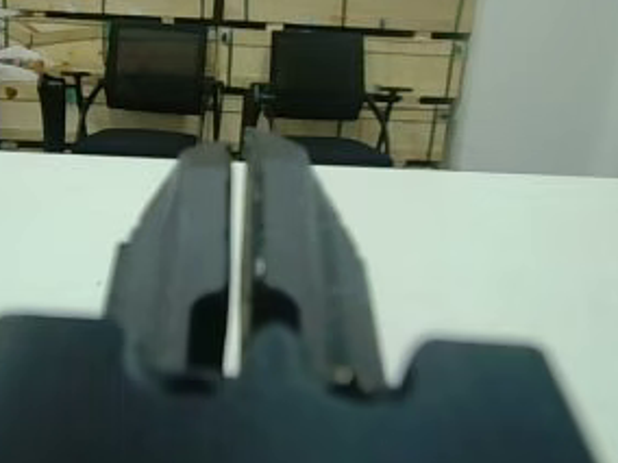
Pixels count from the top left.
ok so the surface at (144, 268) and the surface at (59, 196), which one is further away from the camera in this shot The surface at (59, 196) is further away.
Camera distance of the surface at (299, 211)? Roughly 8.8 cm from the viewpoint.
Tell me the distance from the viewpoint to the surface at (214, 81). 280.0 cm or so.
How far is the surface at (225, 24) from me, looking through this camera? 279.6 cm or so.
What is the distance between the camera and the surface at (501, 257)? Roughly 46.0 cm.
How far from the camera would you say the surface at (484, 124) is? The depth is 269.4 cm.
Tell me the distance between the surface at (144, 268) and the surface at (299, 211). approx 2.3 cm
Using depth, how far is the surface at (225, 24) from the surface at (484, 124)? Somewhere around 117.9 cm.
